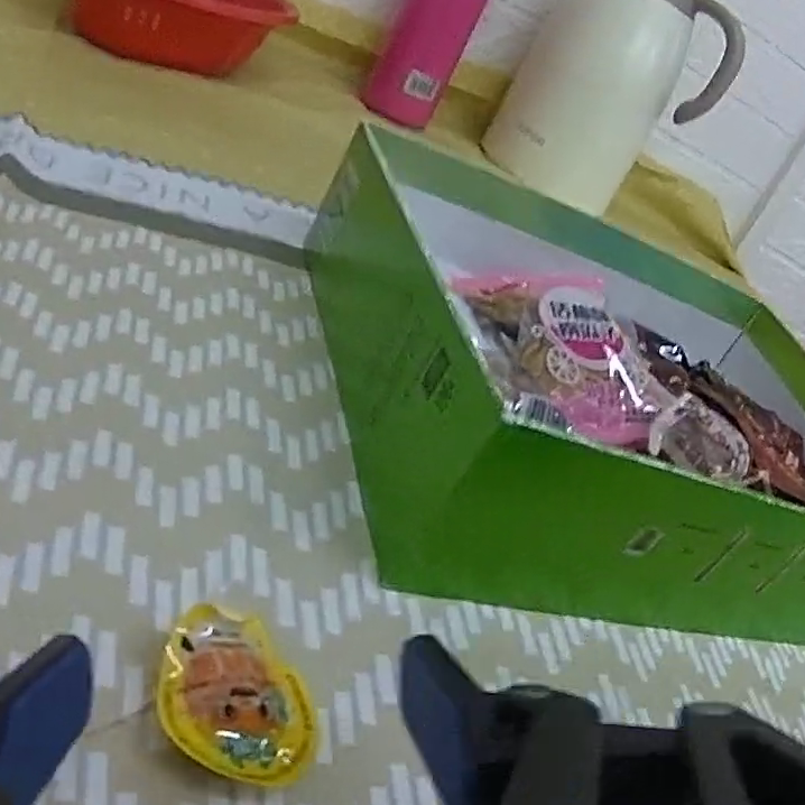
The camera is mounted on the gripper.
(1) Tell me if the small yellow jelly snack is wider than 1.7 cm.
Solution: Yes
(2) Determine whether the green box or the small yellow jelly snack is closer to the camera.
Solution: The small yellow jelly snack
